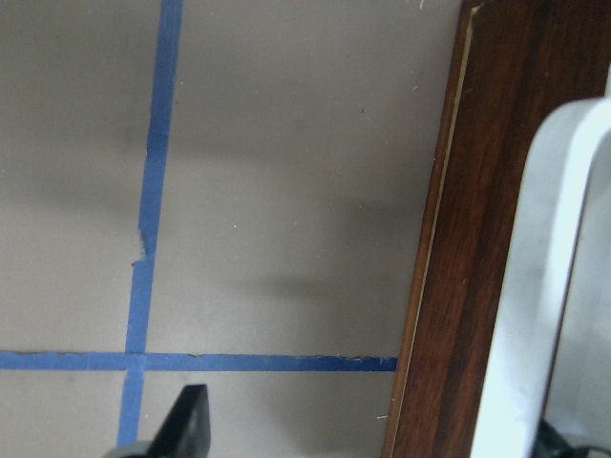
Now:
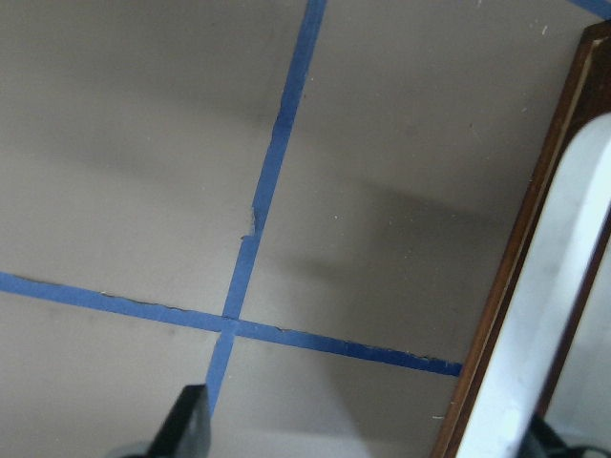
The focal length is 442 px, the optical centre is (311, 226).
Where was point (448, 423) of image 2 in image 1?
[392, 421]
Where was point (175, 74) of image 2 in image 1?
[22, 97]
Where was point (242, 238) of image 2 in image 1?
[133, 264]
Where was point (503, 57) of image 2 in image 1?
[384, 37]
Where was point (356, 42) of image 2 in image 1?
[224, 38]
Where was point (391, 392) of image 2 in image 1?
[328, 400]
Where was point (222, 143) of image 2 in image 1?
[91, 165]
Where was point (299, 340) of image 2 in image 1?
[217, 363]
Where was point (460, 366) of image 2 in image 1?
[395, 361]
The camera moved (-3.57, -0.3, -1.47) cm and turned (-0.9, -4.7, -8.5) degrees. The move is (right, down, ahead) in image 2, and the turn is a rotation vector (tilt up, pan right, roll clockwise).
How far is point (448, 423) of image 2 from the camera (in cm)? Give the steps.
Same point in image 1: (392, 421)
Lens distortion: small
With the camera's turn undone = (392, 421) rotated by (0.9, 4.7, 8.5) degrees = (400, 428)
Shift in x = 400 − 448 = -48 px
Pixels from centre = 400 − 311 = 89 px
Depth = (focal length × move right − pixels from centre × move ahead) ÷ shift = (442 × (-3.57) − 89 × (-1.47)) ÷ (-48) = (-1577.94 − (-130.83)) ÷ (-48) = -1447.11 ÷ (-48) = 30.1 cm
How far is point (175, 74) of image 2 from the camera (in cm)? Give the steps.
Same point in image 1: (22, 97)
Lens distortion: small
With the camera's turn undone = (22, 97) rotated by (0.9, 4.7, 8.5) degrees = (91, 59)
Shift in x = 91 − 175 = -84 px
Pixels from centre = 91 − 311 = -220 px
Depth = (focal length × move right − pixels from centre × move ahead) ÷ shift = (442 × (-3.57) − (-220) × (-1.47)) ÷ (-84) = (-1577.94 − 323.4) ÷ (-84) = -1901.34 ÷ (-84) = 22.6 cm
